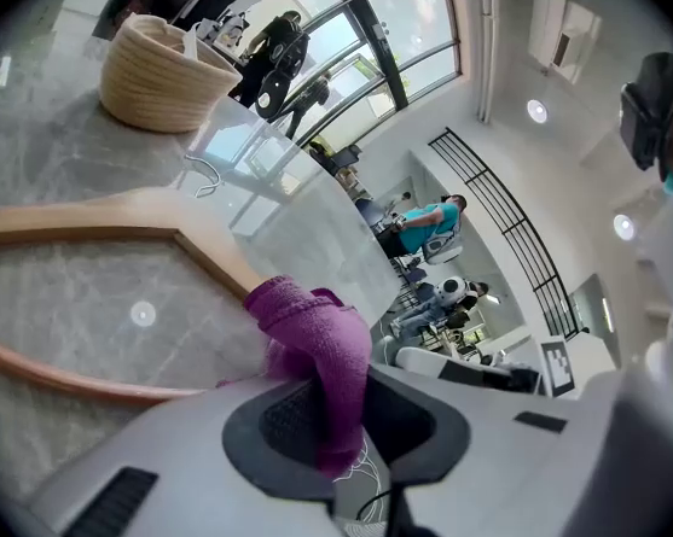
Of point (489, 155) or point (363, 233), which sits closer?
point (363, 233)

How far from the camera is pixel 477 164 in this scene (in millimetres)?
3517

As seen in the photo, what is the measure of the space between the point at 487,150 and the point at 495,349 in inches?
191.22

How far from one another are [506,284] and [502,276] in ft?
0.65

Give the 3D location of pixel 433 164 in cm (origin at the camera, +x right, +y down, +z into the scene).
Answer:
(244.1, -267.0, 398.7)

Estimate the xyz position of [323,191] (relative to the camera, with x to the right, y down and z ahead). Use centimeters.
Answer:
(-4.3, -25.1, 56.6)

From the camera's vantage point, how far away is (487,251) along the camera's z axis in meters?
3.47

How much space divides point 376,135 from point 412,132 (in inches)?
40.15

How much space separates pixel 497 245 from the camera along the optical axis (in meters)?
3.31

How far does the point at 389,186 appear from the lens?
515.4cm

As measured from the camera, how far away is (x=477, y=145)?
136.85 inches

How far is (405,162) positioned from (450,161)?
119.1 cm

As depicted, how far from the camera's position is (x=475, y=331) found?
5.55 meters

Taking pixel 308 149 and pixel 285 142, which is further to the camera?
pixel 308 149

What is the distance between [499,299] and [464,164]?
3.73 m

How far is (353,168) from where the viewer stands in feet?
13.01

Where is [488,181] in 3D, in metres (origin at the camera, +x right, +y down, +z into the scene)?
(3.654, -2.140, 3.414)

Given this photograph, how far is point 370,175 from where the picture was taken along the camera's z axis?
4472 mm

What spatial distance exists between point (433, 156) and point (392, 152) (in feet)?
3.64

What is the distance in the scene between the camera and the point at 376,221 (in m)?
2.06
